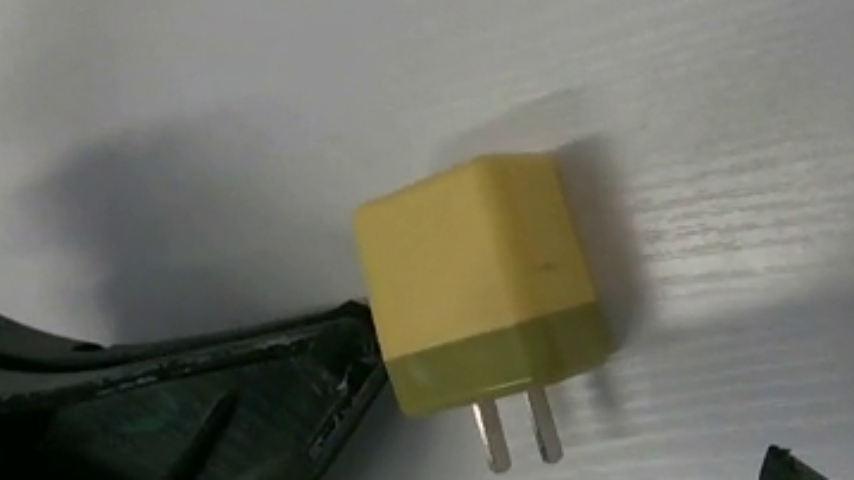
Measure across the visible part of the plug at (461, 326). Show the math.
Physical span: about 4.5 cm
Edge pixels: (381, 353), (596, 283)
Apparent span = sqrt((596 - 381)^2 + (353 - 283)^2) = 226 px
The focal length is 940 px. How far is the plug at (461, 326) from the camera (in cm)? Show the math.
Depth = focal length * physical span / apparent span = 940 * 4.5 / 226 = 18.7 cm
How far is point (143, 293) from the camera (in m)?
0.267
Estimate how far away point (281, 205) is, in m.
0.233
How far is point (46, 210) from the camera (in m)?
0.282
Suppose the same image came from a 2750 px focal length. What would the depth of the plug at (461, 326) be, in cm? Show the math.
Depth = focal length * physical span / apparent span = 2750 * 4.5 / 226 = 54.8 cm
